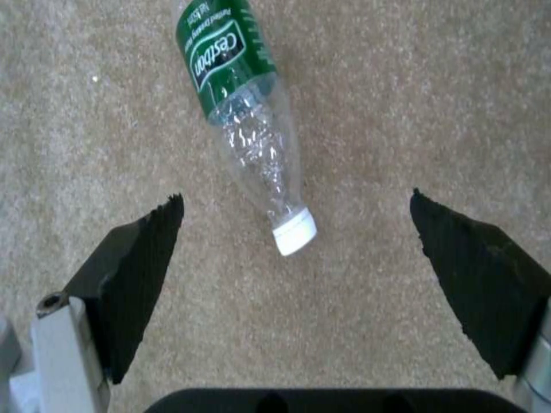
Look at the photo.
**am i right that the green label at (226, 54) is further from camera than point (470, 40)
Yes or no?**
no

